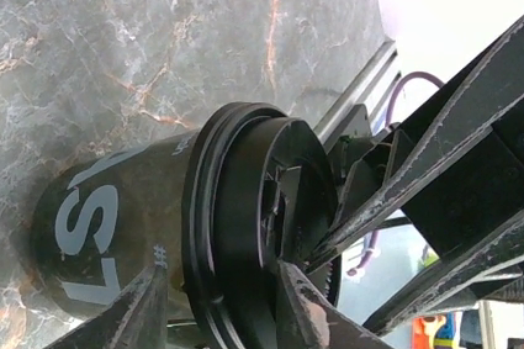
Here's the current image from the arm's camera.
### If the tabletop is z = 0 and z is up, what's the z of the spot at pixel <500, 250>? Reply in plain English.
It's 15.9 cm up.

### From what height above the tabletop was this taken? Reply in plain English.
It's 17.5 cm up.

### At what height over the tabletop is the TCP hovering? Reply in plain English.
I'd estimate 9.3 cm.

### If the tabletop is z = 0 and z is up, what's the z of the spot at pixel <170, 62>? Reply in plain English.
Its height is 0.0 cm.

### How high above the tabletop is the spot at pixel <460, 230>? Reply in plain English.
Its height is 14.0 cm.

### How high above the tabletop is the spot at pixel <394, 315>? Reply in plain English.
Its height is 13.0 cm.

